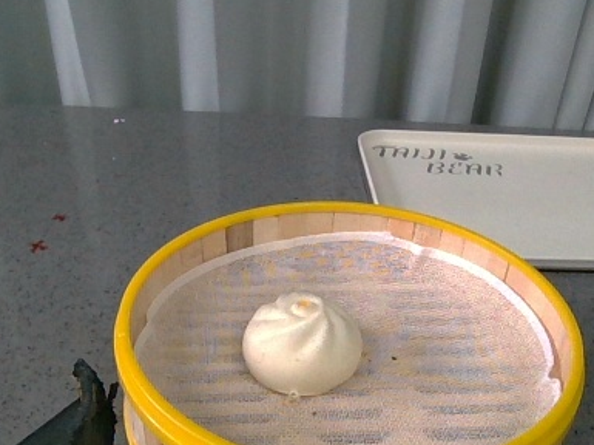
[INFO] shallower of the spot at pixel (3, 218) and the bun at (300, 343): The bun at (300, 343)
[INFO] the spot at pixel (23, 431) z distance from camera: 0.30 m
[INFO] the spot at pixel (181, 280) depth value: 0.35 m
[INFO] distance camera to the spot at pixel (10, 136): 0.66 m
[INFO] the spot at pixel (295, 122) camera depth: 0.74 m
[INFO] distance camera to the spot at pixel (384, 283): 0.38 m
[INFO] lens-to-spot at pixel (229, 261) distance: 0.37 m
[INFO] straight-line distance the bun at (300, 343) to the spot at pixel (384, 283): 0.11 m
